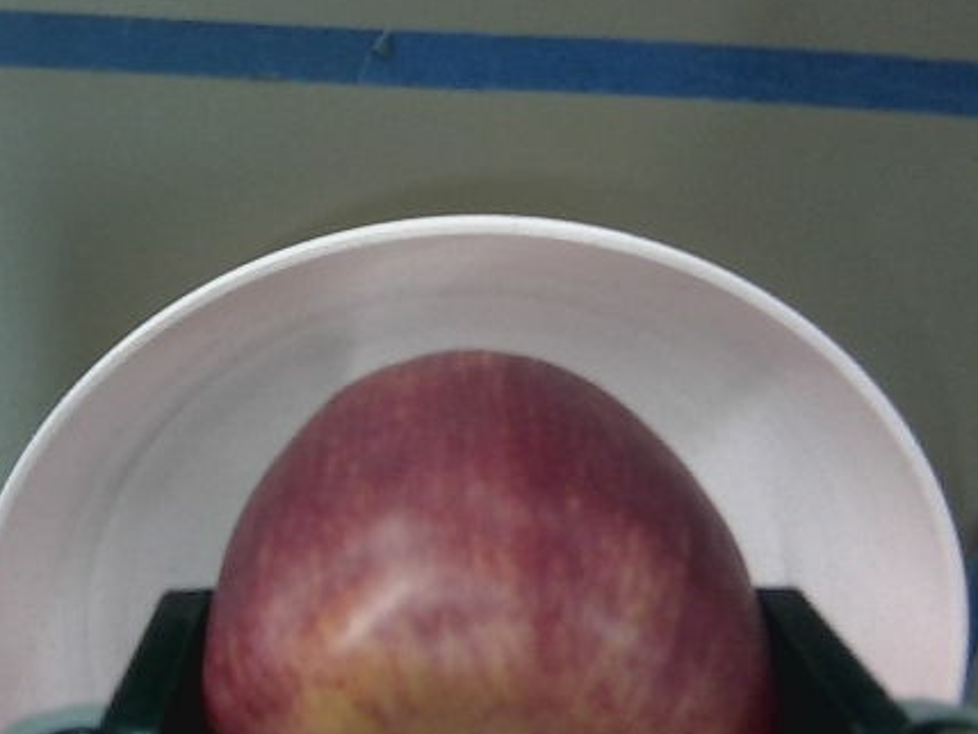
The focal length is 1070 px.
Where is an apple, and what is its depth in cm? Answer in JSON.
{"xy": [486, 680], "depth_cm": 11.1}
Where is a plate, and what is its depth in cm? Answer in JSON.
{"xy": [121, 500], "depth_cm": 21.2}
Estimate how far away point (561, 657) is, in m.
0.111
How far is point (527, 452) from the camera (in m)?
0.124
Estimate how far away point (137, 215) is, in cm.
20.6
